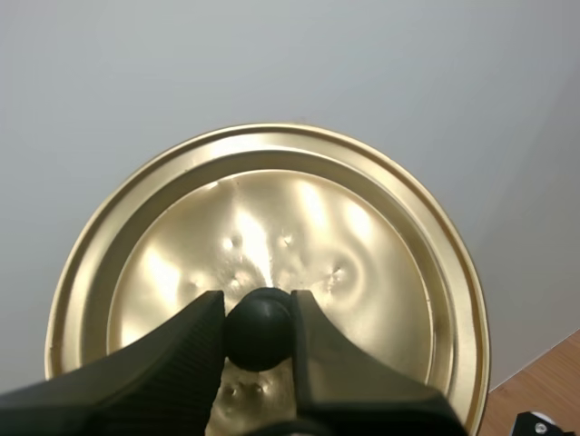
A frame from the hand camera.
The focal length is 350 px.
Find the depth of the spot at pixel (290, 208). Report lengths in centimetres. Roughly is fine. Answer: The estimated depth of the spot at pixel (290, 208) from the camera is 15 centimetres.
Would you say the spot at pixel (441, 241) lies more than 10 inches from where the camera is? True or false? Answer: False.
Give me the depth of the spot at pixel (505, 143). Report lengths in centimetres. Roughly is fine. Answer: From the lens, the spot at pixel (505, 143) is about 39 centimetres away.
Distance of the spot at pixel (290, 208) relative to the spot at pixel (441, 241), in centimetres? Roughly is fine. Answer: The straight-line distance between the spot at pixel (441, 241) and the spot at pixel (290, 208) is 6 centimetres.
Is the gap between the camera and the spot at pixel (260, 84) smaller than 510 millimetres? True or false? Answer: True.
